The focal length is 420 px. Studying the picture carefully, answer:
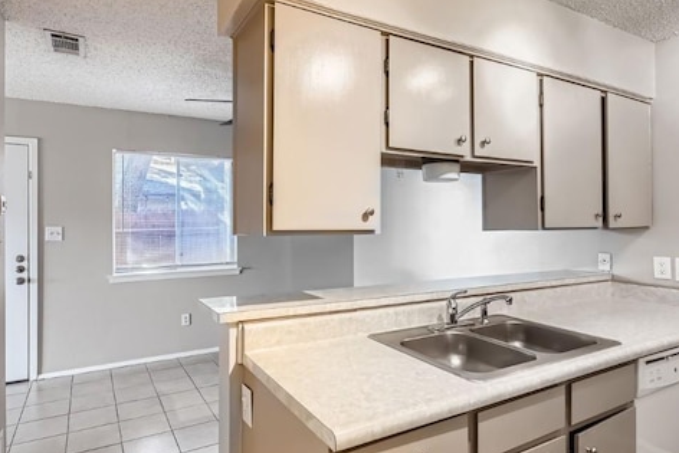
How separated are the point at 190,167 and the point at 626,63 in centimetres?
361

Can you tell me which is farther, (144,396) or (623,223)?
(144,396)

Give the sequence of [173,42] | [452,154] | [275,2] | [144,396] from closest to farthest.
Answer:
[275,2]
[452,154]
[173,42]
[144,396]

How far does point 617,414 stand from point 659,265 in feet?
4.38

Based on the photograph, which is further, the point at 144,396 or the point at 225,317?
the point at 144,396

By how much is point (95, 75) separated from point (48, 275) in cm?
183

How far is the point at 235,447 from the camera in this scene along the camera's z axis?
5.02ft

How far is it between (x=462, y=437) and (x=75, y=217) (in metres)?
3.70

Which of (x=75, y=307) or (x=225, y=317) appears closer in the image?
(x=225, y=317)

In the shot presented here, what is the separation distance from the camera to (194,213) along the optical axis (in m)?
4.28

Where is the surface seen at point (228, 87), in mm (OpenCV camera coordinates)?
(-879, -1091, 3198)

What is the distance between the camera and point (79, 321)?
362cm

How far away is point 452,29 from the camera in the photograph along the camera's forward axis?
1.75 metres

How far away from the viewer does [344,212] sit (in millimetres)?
1507

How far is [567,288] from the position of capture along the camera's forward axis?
8.17ft

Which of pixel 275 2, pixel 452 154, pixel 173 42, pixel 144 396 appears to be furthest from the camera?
pixel 144 396

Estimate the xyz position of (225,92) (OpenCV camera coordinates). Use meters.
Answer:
(-0.94, -1.09, 3.34)

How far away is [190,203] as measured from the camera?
167 inches

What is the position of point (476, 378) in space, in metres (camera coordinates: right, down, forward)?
(0.41, 0.46, 1.29)

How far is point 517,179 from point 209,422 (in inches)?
97.0

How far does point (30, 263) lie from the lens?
3409mm

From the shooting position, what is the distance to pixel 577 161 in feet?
7.34

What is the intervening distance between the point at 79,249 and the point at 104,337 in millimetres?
846
